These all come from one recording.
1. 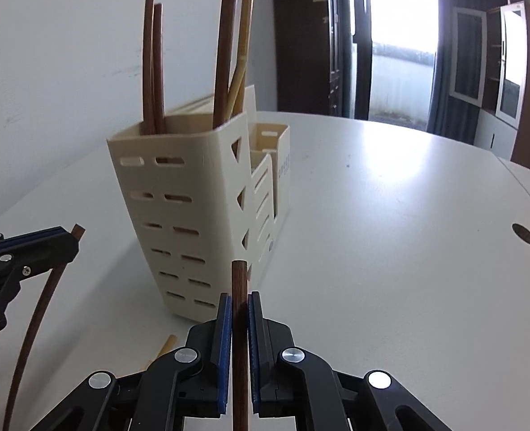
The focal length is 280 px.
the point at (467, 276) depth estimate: 24.3 cm.
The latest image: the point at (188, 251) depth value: 17.7 cm.
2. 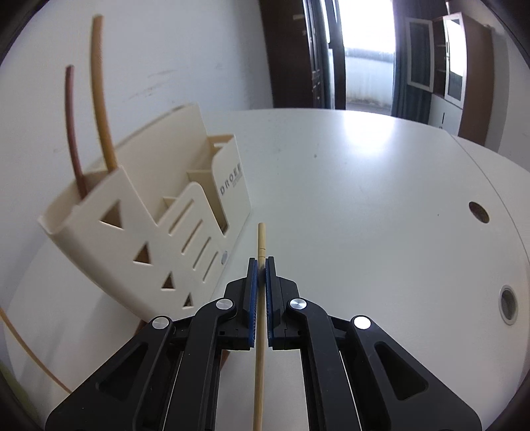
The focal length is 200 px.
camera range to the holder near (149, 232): 11.8 cm.
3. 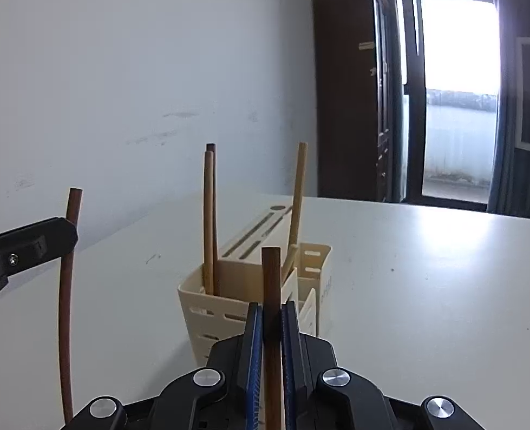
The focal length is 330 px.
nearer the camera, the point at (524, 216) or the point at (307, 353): The point at (307, 353).
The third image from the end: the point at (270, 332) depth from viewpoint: 8.8 cm.
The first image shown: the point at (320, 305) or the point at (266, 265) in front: The point at (320, 305).
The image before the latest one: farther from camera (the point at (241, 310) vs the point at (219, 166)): The point at (219, 166).
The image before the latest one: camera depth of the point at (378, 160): 35.6 cm.
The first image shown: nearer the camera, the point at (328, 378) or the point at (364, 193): The point at (328, 378).
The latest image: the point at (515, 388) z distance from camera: 26.0 cm.
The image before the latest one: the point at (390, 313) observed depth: 16.4 cm.
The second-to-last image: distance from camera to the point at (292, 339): 6.6 cm.
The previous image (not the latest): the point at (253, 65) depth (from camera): 138.9 cm.
